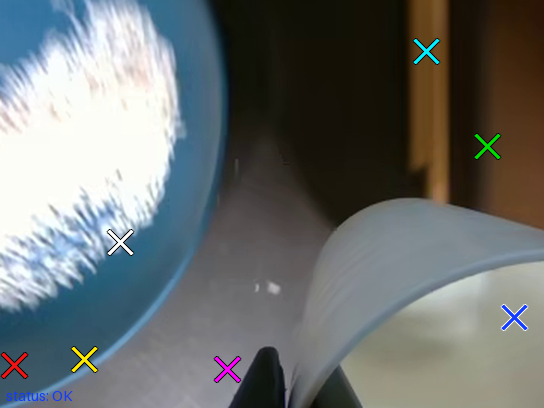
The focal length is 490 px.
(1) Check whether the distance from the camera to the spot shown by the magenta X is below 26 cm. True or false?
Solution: True
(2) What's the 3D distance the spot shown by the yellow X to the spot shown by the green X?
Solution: 17.9 cm
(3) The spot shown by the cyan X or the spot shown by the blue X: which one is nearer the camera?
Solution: The spot shown by the blue X
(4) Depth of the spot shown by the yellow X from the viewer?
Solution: 16.0 cm
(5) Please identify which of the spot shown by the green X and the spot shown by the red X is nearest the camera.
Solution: The spot shown by the red X
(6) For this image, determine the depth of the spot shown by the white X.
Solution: 20.0 cm
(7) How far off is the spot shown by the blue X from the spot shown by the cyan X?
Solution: 11.9 cm
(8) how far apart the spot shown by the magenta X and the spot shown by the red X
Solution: 8.1 cm
